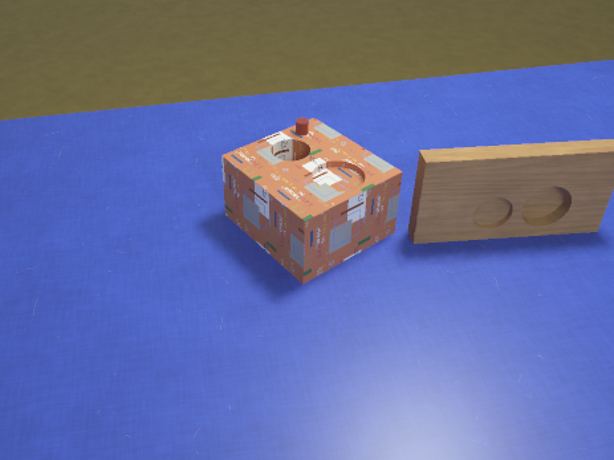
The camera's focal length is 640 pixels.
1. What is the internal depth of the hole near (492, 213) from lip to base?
roughly 6 mm
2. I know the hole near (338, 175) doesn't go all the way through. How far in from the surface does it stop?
roughly 8 mm
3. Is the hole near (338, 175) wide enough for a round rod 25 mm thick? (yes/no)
yes
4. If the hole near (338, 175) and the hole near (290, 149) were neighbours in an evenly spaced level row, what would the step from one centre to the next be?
roughly 67 mm
